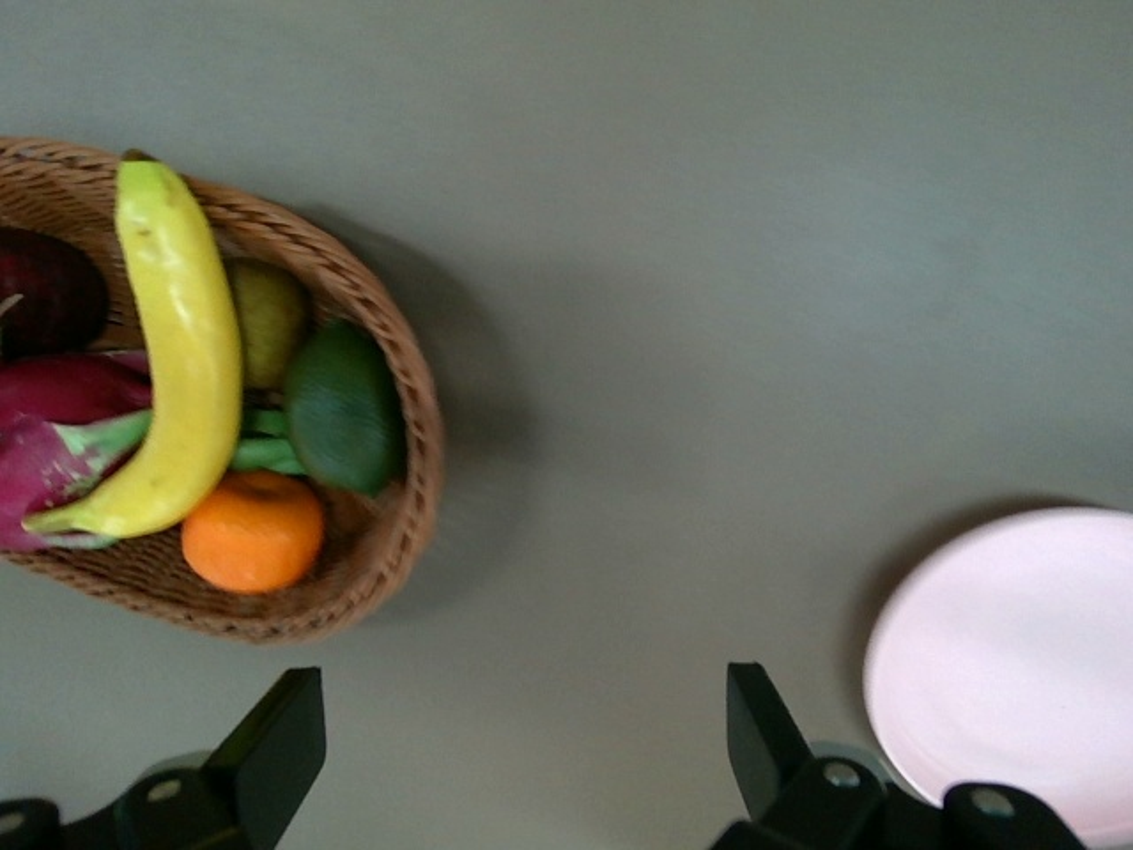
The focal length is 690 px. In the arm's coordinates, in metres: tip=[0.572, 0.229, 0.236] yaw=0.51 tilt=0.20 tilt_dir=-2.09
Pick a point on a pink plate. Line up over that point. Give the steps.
Pink plate: pixel (1020, 656)
Where the gripper would land: (618, 442)
Offset right in the picture ≈ 0.226 m
Offset up in the picture ≈ -0.116 m
Picture right, in the arm's axes = (cos(yaw), sin(yaw)) = (cos(0.51), sin(0.51)) = (0.873, 0.488)
Picture up, in the arm's axes = (-sin(yaw), cos(yaw)) = (-0.488, 0.873)
Move = offset right * picture right + offset up * picture up = 0.226 * (0.873, 0.488) + (-0.116) * (-0.488, 0.873) = (0.254, 0.009) m
Goal = tip + move = (0.572, 0.229) + (0.254, 0.009) = (0.826, 0.238) m
Distance to move = sqrt(0.254^2 + 0.009^2) = 0.254 m
Lined up to begin with (within 0.02 m)? 0.254 >= 0.02, so no
